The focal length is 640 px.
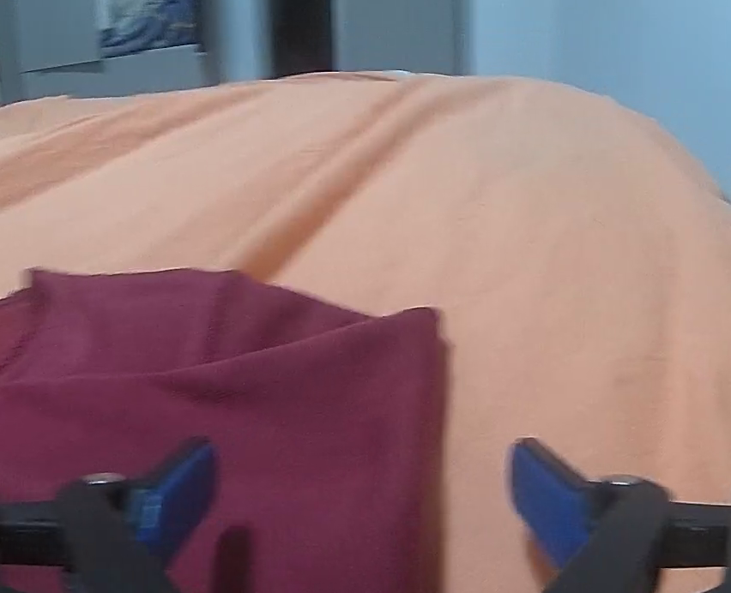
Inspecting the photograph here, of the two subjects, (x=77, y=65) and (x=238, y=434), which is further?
(x=77, y=65)

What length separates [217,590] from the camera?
14.8cm

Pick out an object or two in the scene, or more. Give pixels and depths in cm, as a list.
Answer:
- bedspread (613,263): 27.5 cm

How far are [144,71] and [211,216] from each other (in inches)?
92.65

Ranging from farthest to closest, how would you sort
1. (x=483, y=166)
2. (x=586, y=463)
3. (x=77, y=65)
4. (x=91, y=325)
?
(x=77, y=65)
(x=483, y=166)
(x=91, y=325)
(x=586, y=463)

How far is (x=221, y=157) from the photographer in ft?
1.434

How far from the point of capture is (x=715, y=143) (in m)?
1.510

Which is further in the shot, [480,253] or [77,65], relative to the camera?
[77,65]

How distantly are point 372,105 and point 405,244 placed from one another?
9.42 inches

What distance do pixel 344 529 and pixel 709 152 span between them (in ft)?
5.702

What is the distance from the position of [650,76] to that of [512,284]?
1.844m

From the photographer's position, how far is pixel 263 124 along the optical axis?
492 mm

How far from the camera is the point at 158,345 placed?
0.790ft

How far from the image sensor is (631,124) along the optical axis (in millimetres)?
507

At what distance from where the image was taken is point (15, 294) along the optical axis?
288mm

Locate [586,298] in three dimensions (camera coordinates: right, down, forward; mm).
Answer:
(90, 1, 253)

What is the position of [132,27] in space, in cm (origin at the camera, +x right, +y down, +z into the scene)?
(-93.6, -108.0, 231.1)

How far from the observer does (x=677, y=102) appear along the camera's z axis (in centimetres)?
166.5
